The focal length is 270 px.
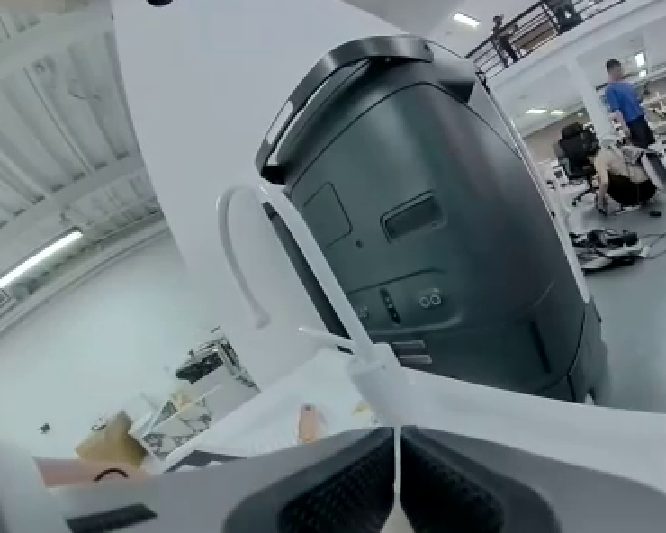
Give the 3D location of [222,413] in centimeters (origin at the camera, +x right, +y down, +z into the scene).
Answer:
(-39.5, 48.3, 85.2)

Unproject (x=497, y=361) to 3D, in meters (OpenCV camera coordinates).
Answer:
(0.301, 0.174, 0.424)

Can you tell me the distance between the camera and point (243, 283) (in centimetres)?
39.5

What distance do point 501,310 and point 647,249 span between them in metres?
1.529

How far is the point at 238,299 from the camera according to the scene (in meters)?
0.692

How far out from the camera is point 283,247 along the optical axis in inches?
29.56

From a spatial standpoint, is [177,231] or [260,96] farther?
[260,96]

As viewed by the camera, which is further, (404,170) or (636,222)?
(636,222)

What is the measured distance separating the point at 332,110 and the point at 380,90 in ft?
0.377

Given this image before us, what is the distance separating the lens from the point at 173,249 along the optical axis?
12.541 feet

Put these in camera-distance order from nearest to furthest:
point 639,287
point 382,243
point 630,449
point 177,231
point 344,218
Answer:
point 630,449
point 382,243
point 344,218
point 177,231
point 639,287

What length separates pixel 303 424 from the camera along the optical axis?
18.33 inches

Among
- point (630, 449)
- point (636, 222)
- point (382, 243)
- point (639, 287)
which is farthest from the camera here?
point (636, 222)

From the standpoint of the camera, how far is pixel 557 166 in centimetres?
332.5

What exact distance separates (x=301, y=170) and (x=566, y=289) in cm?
67.2

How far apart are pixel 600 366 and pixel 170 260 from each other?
4.511m

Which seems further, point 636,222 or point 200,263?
point 636,222

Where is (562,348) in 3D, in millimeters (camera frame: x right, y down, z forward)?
(438, 153, 393)

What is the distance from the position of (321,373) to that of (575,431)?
20.68 inches

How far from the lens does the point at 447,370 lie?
518 millimetres

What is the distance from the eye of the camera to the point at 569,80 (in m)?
3.211

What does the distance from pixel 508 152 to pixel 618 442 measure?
0.553 metres

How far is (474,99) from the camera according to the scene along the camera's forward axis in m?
0.449
